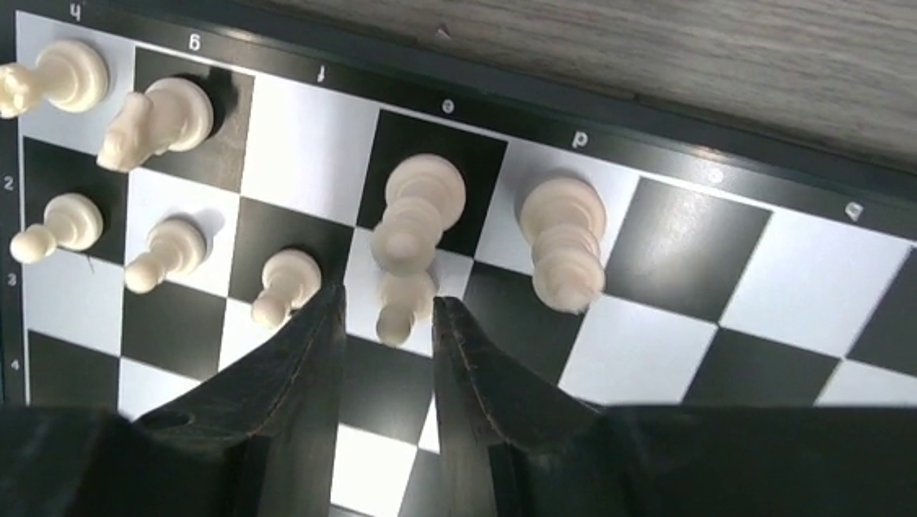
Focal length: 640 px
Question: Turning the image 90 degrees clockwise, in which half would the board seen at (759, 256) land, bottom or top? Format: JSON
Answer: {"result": "bottom"}

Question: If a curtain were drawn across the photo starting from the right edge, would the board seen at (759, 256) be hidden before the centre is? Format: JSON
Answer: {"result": "yes"}

